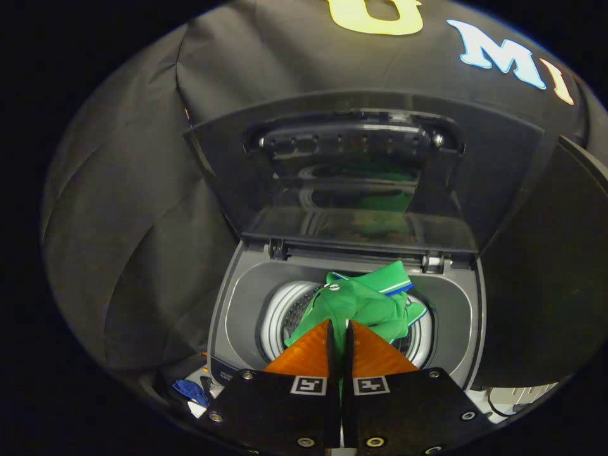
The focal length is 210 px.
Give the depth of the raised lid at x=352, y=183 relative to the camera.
About 19.1 cm.
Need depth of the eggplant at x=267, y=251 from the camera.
No eggplant in view, so I can't say.
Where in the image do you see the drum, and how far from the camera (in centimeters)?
x=279, y=313, 31.6 cm
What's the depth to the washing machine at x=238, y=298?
Somewhere near 29.4 cm.
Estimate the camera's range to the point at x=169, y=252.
Close to 58.5 cm.
